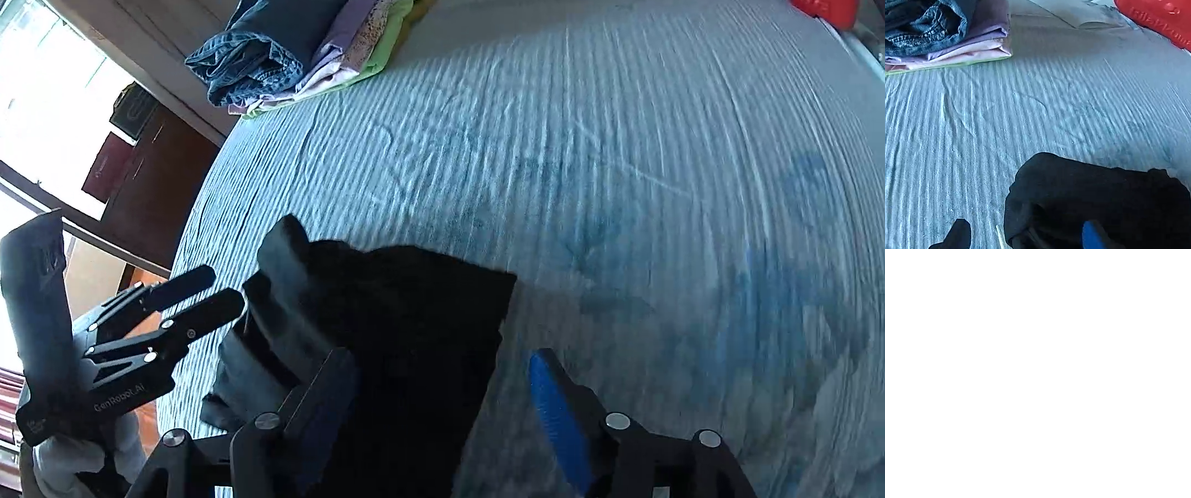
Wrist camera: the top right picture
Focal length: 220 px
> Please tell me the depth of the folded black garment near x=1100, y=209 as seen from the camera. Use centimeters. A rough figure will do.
15 cm
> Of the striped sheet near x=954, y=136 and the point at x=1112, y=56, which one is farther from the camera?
The point at x=1112, y=56
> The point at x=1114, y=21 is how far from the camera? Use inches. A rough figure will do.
20 in
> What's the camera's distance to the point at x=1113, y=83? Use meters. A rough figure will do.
0.32 m
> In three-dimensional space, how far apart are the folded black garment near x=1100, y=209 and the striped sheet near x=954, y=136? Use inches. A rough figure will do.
6 in
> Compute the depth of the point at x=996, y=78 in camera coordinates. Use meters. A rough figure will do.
0.28 m
